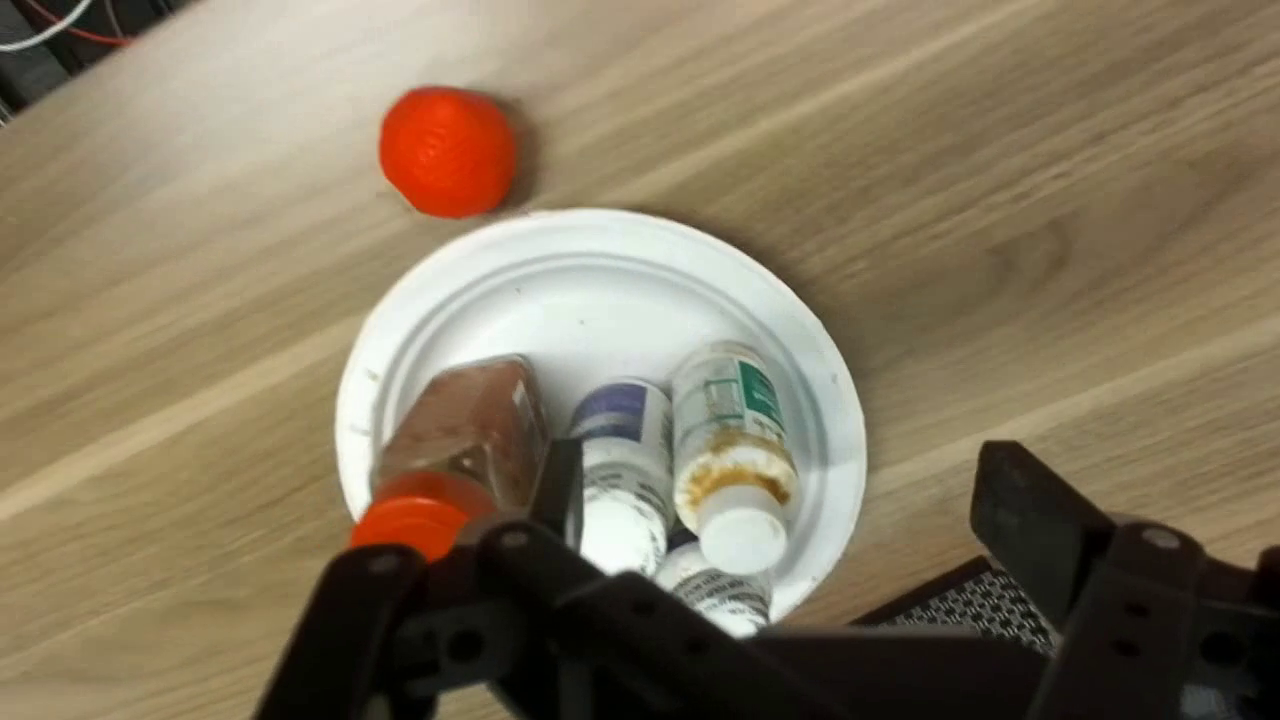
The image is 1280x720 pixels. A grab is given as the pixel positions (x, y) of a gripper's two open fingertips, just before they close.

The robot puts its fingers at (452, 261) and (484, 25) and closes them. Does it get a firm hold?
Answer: Yes

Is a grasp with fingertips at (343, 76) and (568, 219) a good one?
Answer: Yes

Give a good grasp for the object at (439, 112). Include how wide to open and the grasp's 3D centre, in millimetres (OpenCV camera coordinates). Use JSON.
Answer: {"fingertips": [[409, 55], [503, 234]], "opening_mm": 67, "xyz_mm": [-65, -76, 261]}

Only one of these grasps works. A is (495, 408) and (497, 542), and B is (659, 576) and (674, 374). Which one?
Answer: B

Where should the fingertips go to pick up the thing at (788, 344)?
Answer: [[313, 446], [571, 491]]

